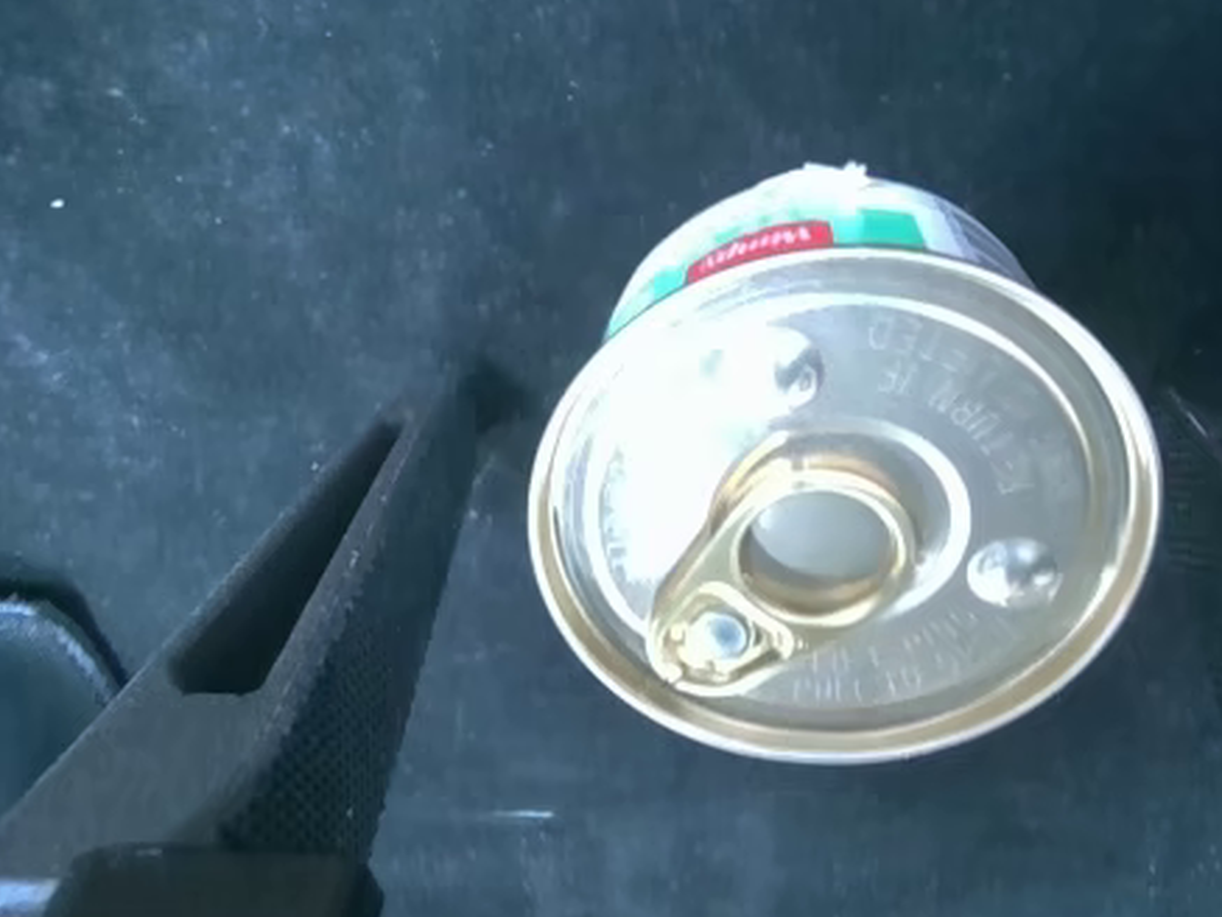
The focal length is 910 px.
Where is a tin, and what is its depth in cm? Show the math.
Position in the image: (845, 504)
Edges: (626, 701), (1036, 291)
Apparent span = sqrt((1036 - 626)^2 + (701 - 291)^2) = 580 px
Actual span ≈ 6.1 cm
Distance from the camera = focal length * actual span / apparent span = 910 * 6.1 / 580 = 9.6 cm
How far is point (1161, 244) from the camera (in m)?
0.109
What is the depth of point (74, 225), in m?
0.112
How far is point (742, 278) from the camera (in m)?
0.085
